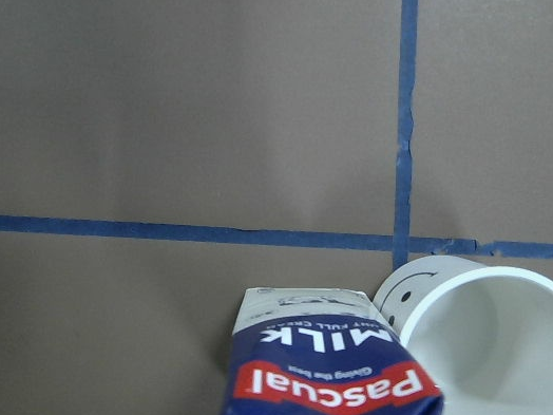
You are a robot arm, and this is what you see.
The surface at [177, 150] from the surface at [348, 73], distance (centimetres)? 11.5 centimeters
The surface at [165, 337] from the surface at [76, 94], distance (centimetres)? 15.9 centimeters
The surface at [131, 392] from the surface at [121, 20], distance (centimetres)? 22.9 centimeters
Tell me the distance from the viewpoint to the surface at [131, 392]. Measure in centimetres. 30.5 centimeters
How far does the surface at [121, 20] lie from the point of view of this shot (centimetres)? 30.3 centimeters
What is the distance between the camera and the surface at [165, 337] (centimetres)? 30.4 centimeters
